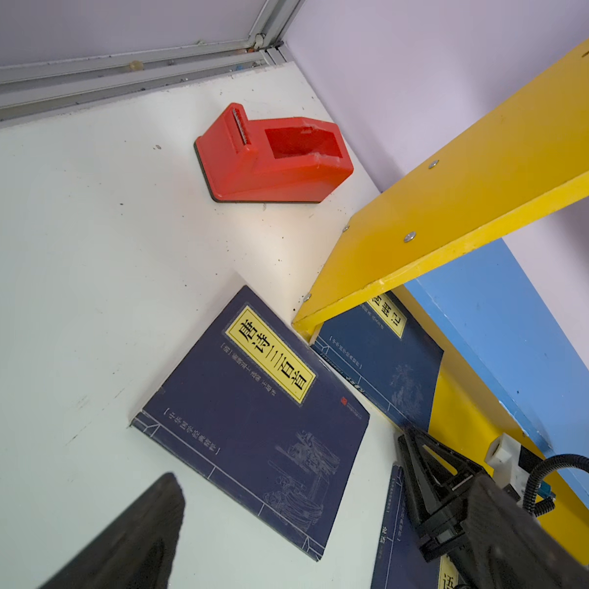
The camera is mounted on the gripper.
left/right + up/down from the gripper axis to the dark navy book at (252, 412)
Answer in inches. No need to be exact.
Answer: 2 inches to the left; 5 inches down
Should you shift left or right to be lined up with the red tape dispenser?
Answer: left
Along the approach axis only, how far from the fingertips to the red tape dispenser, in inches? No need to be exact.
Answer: about 11 inches
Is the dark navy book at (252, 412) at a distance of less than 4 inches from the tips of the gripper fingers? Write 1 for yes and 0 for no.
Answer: 0
